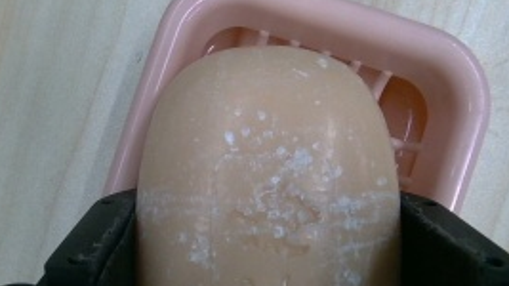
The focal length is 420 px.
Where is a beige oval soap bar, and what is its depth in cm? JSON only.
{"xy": [267, 187], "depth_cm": 7.5}
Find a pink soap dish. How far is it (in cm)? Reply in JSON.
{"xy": [239, 8], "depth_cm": 10.6}
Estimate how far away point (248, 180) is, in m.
0.076
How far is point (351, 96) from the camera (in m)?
0.082
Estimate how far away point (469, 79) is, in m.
0.098
